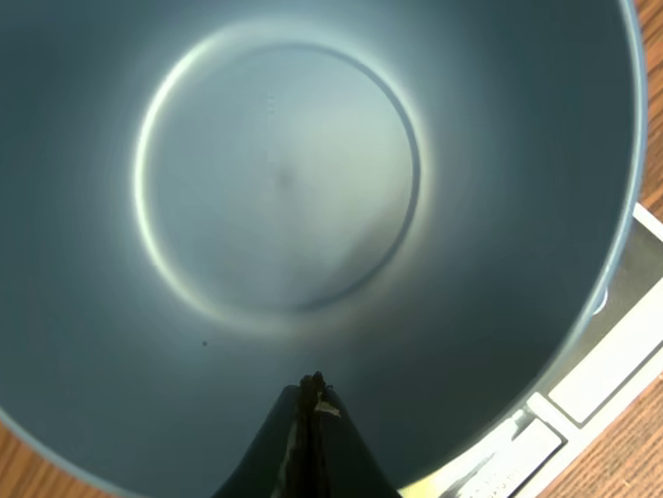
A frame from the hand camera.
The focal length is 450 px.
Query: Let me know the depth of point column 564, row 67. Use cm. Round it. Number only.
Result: 10
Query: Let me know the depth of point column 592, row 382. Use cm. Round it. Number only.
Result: 16
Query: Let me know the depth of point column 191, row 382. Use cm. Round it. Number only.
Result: 14
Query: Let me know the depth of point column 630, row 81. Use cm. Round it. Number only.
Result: 9
